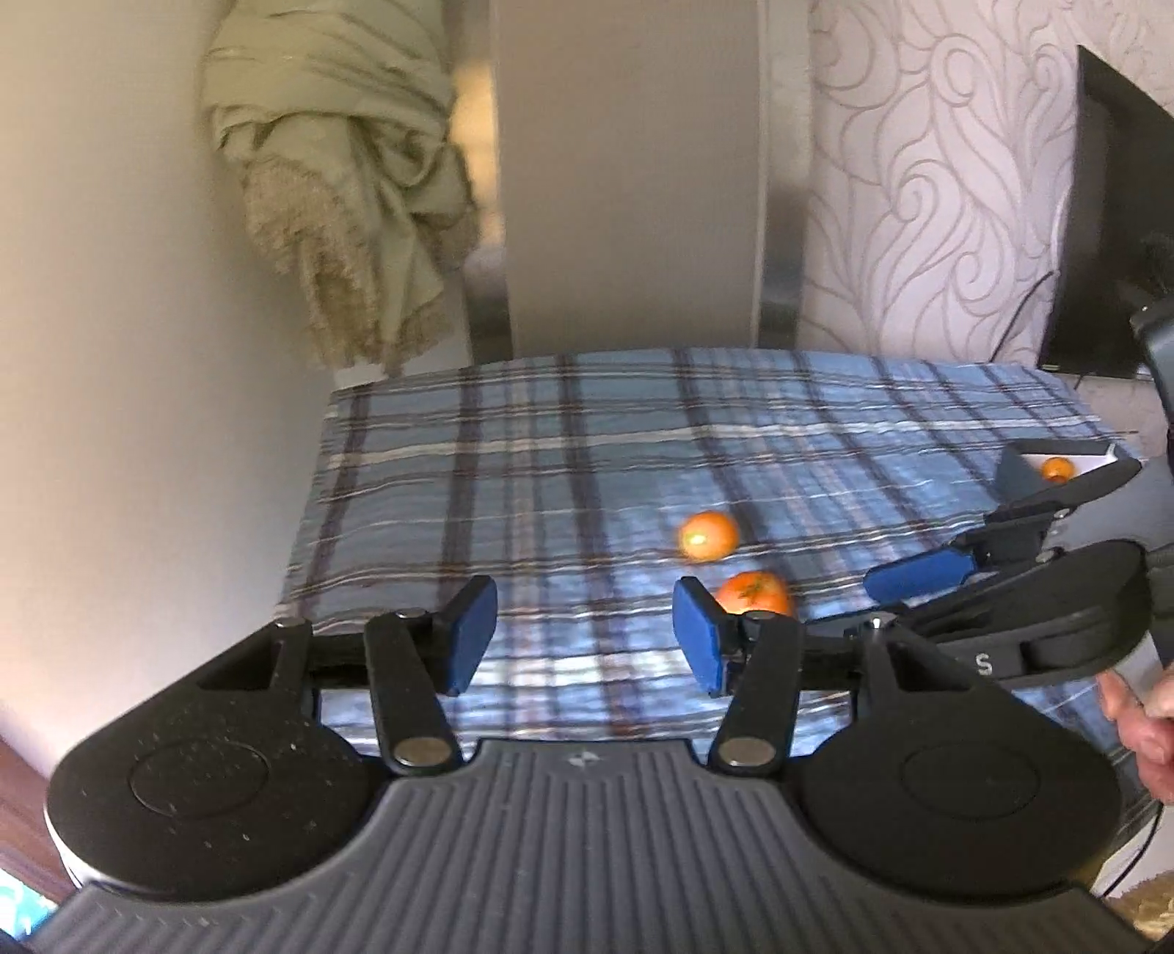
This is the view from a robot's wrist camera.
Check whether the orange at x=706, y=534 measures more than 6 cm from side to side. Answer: no
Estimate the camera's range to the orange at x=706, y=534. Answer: 313 mm from the camera.
